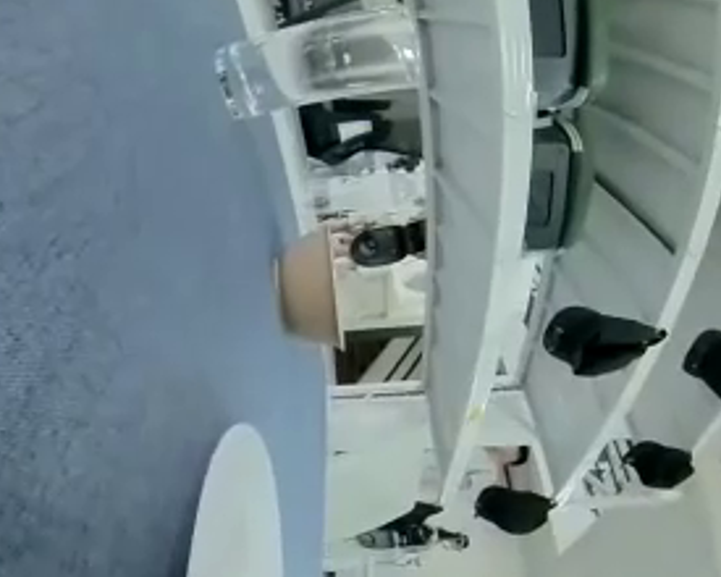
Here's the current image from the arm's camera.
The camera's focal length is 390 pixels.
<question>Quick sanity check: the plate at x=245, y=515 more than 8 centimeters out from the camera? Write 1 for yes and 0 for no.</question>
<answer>1</answer>
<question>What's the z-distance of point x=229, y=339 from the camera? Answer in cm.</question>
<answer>19.2 centimeters</answer>
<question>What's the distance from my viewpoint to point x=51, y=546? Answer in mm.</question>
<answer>48 millimeters</answer>
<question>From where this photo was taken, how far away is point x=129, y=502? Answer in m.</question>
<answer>0.079 meters</answer>
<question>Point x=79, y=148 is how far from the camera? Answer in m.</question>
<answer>0.088 meters</answer>
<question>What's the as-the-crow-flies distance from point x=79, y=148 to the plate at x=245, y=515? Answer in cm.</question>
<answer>16.3 centimeters</answer>
